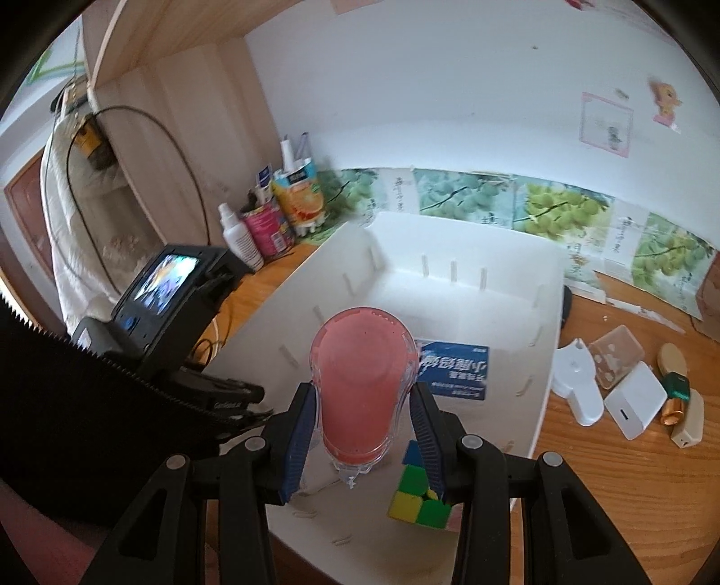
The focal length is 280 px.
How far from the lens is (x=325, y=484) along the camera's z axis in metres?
0.201

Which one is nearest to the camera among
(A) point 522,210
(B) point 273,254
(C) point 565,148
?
(C) point 565,148

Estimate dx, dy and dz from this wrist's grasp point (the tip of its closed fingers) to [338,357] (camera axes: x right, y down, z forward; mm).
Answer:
(-12, -19, -11)

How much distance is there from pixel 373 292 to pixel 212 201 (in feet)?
1.028

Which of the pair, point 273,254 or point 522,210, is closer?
point 522,210

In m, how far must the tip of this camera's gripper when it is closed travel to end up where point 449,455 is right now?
0.063

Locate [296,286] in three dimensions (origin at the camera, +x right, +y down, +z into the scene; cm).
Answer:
(-6.8, -3.2, 27.6)

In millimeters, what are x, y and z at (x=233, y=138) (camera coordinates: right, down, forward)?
(-229, -314, 373)

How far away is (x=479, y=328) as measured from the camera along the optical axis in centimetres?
28.1

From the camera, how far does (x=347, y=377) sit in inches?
4.56

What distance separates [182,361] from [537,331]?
31.3 centimetres

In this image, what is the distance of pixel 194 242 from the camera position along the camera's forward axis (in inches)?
15.28

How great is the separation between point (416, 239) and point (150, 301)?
271 mm

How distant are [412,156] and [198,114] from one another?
0.361 meters

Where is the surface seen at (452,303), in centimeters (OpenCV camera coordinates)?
(10.4, -1.6, 31.4)

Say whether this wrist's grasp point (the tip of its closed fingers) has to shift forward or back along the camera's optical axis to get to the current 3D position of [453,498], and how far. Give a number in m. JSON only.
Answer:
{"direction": "back", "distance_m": 0.066}

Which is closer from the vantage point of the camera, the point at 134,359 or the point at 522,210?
the point at 134,359

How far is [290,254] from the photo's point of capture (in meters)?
0.479

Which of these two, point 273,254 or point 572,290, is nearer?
point 572,290

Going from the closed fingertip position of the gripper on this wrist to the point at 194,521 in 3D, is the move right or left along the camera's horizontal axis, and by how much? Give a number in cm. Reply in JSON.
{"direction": "left", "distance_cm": 4.4}

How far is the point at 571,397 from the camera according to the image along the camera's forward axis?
0.629 feet

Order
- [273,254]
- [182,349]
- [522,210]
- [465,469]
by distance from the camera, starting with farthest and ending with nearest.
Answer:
[273,254] → [522,210] → [182,349] → [465,469]

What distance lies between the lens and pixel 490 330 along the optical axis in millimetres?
276

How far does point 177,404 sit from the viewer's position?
0.125 m

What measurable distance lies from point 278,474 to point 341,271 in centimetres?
28.2

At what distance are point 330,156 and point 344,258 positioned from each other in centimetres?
25.2

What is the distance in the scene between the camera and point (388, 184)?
1.417 feet
